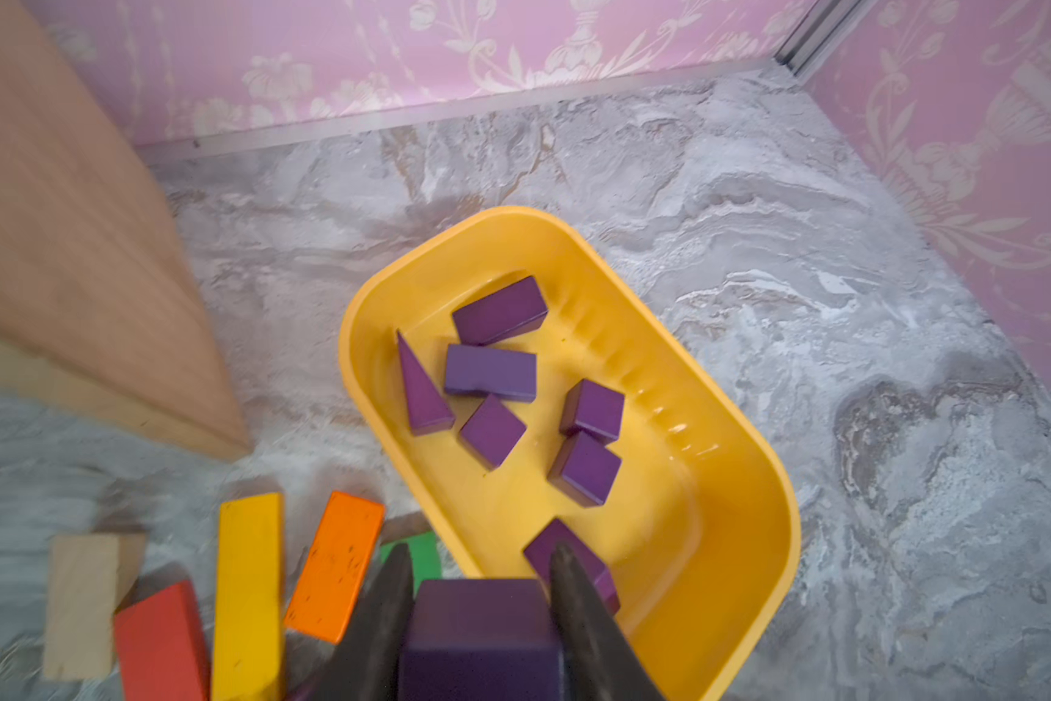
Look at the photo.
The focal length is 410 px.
[request] To make the purple brick at 481,648 as far from the camera as the yellow block at 249,633, which way would the purple brick at 481,648 need to move, away from the camera or toward the camera?
[reply] away from the camera
[request] First claim: the purple brick at 481,648 is nearer the camera than the yellow block at 249,633. Second claim: the yellow block at 249,633 is nearer the camera than the purple brick at 481,648. Which is false, the first claim or the second claim?
[reply] the second claim
[request] If this photo were flipped left-to-right, would the yellow block at 249,633 be to the left or right of the purple brick at 481,648?
[reply] right
[request] If you stood opposite the camera facing the lens, which side is the yellow block at 249,633 on, right or left?
[reply] right
